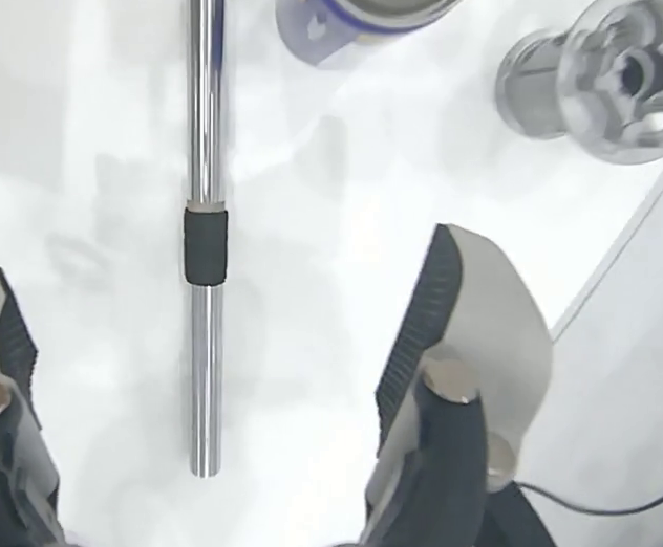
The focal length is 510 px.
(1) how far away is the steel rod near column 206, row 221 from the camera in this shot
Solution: Roughly 0.207 m
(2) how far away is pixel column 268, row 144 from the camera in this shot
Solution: Roughly 0.221 m
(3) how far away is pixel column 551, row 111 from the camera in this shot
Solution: Roughly 0.195 m
